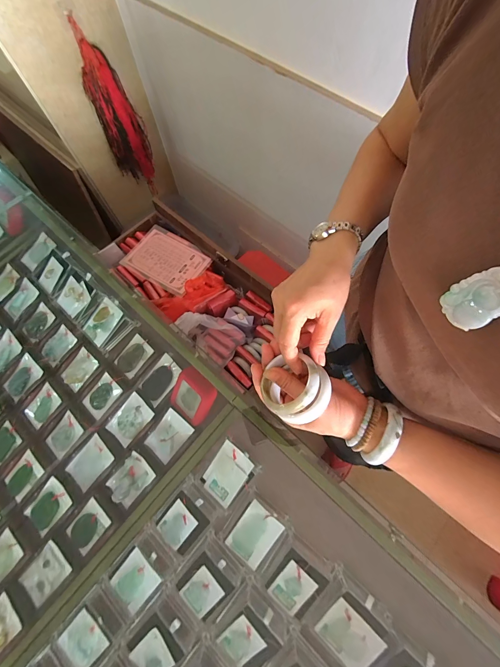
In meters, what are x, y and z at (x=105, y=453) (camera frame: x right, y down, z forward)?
(-0.234, 0.188, 0.492)

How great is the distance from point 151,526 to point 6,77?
1877 mm

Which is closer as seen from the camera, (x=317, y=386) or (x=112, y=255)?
(x=317, y=386)

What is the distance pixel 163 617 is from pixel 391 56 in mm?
892

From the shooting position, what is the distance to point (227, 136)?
0.877 m

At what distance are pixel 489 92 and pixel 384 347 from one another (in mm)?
225

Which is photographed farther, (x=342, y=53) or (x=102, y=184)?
(x=102, y=184)

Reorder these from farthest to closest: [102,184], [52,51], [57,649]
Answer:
[102,184] > [52,51] > [57,649]

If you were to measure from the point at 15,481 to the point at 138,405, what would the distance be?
22.9cm

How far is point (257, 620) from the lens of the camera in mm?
409

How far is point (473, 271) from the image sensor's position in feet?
0.600

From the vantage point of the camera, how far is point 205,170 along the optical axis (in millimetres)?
985

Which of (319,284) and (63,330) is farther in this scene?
(63,330)

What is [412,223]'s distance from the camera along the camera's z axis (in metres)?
0.207

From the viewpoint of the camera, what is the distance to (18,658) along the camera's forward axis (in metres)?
0.462

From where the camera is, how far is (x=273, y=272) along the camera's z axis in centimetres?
100.6

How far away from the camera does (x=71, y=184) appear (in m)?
1.233

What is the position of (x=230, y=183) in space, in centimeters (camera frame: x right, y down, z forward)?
(-6.8, -52.5, 95.9)

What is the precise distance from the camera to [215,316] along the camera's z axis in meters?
0.745

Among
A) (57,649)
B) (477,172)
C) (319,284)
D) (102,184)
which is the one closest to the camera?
(477,172)

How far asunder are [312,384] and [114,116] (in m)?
1.039

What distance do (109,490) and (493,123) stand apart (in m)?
0.619

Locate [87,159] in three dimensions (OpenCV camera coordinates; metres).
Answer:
(-0.558, -0.607, 0.955)
